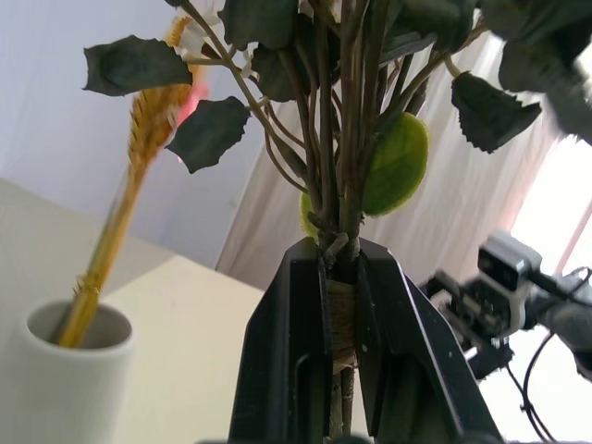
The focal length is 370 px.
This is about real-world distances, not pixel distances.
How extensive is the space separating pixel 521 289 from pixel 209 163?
1.081ft

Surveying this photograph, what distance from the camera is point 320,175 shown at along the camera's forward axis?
0.311 feet

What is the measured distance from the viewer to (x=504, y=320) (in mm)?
342

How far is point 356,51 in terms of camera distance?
0.271 ft

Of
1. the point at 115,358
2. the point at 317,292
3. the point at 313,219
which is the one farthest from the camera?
the point at 115,358

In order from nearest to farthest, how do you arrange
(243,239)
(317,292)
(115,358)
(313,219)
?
(317,292)
(313,219)
(115,358)
(243,239)

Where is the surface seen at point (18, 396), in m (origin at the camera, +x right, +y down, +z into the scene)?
(-0.151, 0.094, 0.197)

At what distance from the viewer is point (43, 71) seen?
2.350 feet

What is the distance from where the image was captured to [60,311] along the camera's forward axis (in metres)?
0.195

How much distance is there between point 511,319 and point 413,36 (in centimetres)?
34.1

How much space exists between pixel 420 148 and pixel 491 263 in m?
0.292

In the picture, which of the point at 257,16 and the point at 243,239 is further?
the point at 243,239

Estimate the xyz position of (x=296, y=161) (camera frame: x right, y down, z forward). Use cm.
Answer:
(0.0, -1.7, 10.1)

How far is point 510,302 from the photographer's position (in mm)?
336

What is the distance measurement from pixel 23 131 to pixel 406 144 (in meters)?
0.869

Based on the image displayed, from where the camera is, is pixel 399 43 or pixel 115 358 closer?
pixel 399 43

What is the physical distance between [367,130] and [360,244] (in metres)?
0.029

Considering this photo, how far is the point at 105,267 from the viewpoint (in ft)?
0.666

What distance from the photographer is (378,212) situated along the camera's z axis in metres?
0.091

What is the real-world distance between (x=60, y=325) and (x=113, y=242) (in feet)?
0.168

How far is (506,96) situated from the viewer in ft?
0.314

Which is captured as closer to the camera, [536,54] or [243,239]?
[536,54]

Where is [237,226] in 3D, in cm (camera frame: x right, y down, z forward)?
(-18.0, 0.6, 112.4)
